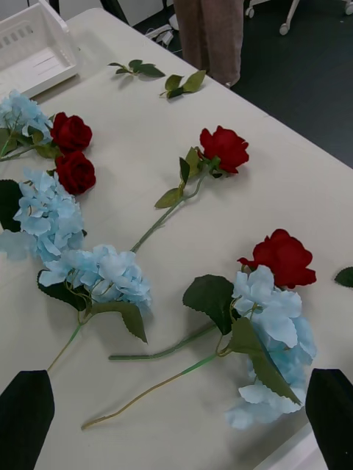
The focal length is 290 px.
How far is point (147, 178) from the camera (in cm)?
56.2
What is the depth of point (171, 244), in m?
0.478
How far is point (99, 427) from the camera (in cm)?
36.8
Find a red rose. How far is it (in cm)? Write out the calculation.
Position in the image: (284, 258)
Edges: (258, 243), (315, 280)
Size in pixels = √((315 - 258)² + (280 - 243)²) = 68 px
Actual size ≈ 8.3 cm
Depth = focal length × actual size / size in pixels = 290 × 8.3 / 68 = 35.4 cm
